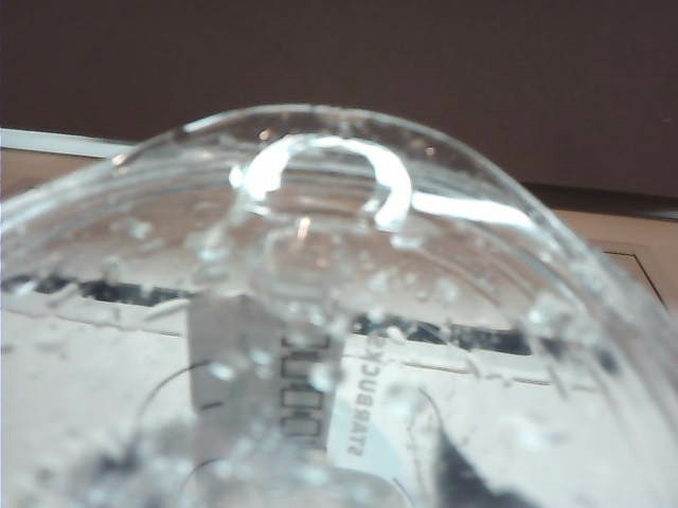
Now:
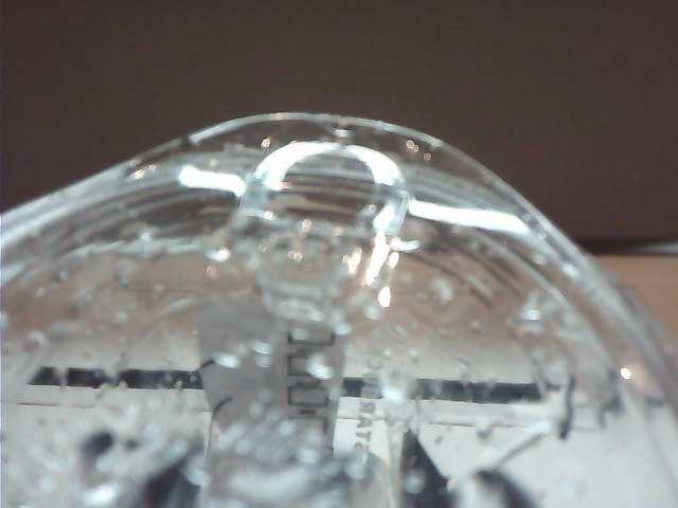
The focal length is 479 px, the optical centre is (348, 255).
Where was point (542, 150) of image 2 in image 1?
[567, 75]
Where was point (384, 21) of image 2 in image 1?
out of view
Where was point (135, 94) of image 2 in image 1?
out of view
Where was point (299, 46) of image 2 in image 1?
out of view
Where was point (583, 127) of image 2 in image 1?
[617, 50]
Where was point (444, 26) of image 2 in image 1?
out of view
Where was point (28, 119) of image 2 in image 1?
out of view
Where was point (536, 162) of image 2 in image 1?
[557, 89]
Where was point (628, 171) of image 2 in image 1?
[658, 114]
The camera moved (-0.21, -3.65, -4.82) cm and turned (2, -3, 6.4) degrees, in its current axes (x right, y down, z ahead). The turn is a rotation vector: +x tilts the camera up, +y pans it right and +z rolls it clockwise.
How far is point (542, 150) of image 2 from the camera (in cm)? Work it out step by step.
In image 1: (567, 75)
Lens distortion: small
Without the rotation = (567, 75) rotated by (-2, 3, -6.4) degrees = (574, 65)
Parallax in y = 65 − 150 = -85 px
Pixels from centre = 65 − 255 = -190 px
Depth = (focal length × move down − pixels from centre × move ahead) / parallax = (479 × (-3.65) − (-190) × (-4.82)) / (-85) = (-1748.35 − 915.8) / (-85) = -2664.15 / (-85) = 31.3 cm
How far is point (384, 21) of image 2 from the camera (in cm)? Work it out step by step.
In image 1: out of view, so can't triangulate
Depth ≈ 27.5 cm
